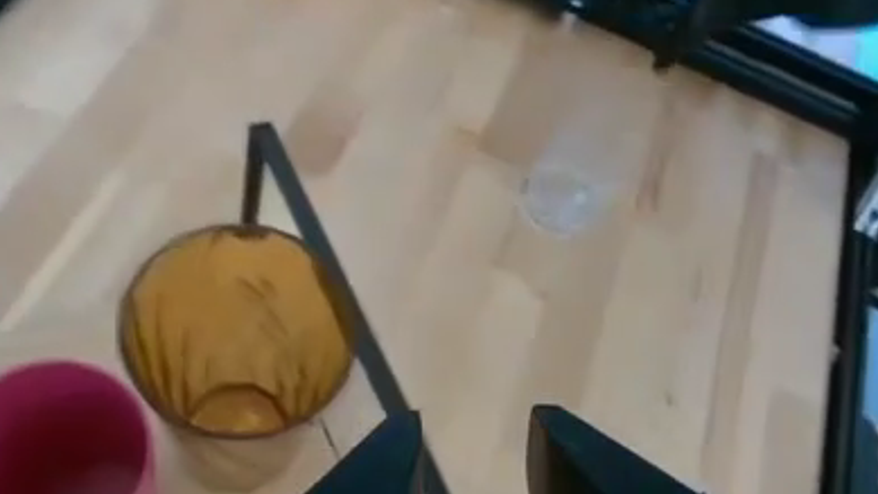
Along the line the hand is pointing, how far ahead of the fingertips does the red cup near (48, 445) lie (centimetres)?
about 19.1 centimetres
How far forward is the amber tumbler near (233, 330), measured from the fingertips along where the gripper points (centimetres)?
about 24.1 centimetres
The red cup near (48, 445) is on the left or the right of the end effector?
left
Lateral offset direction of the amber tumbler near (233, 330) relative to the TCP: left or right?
left
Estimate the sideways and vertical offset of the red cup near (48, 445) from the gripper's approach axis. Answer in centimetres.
left by 16.5 centimetres, down by 11.0 centimetres
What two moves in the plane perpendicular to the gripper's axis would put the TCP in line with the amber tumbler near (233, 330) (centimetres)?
left by 8.9 centimetres, down by 7.3 centimetres
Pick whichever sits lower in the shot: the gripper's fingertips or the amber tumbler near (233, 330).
the gripper's fingertips
